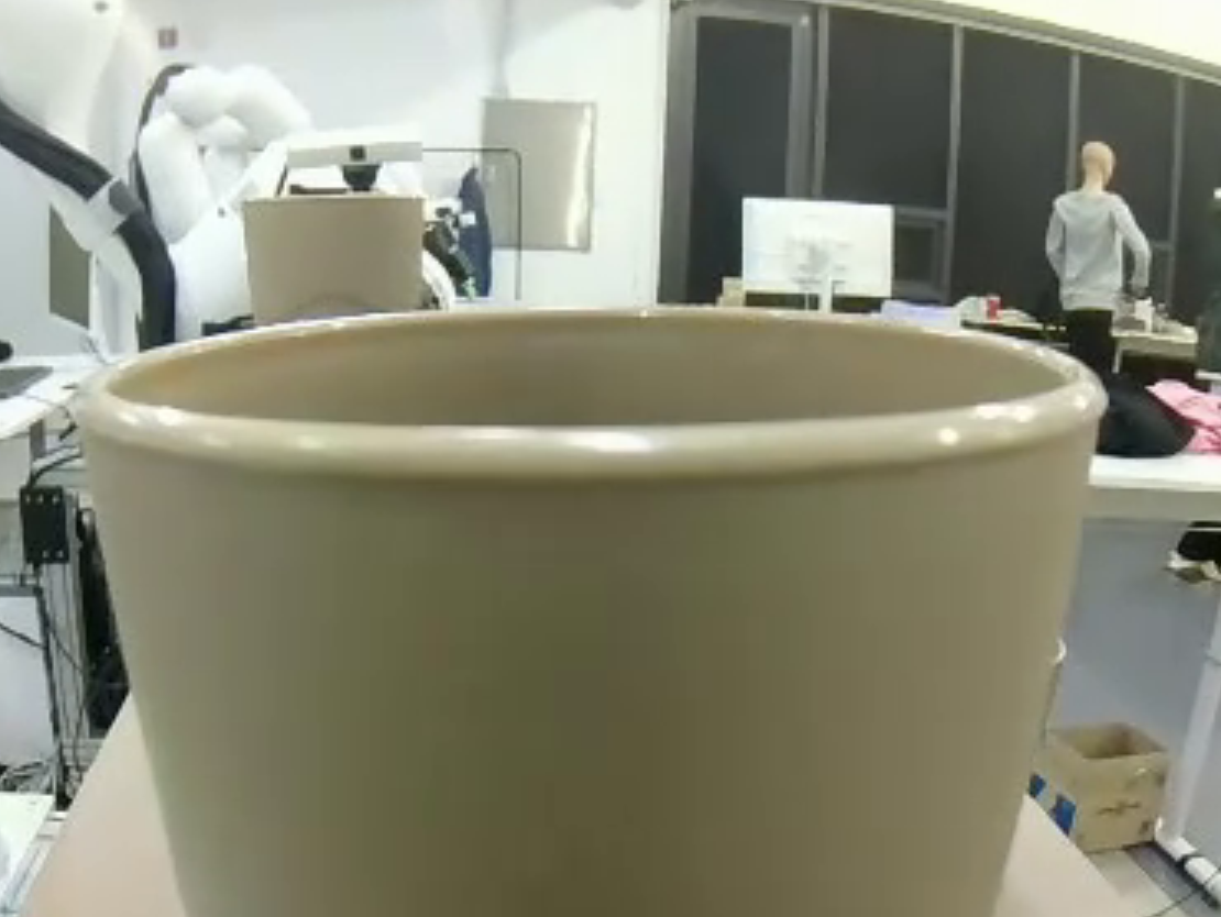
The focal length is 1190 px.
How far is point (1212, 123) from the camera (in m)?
5.203
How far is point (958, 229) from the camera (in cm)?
549.9
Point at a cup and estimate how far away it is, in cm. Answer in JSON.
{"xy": [592, 654], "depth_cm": 6.1}
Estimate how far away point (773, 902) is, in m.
0.069
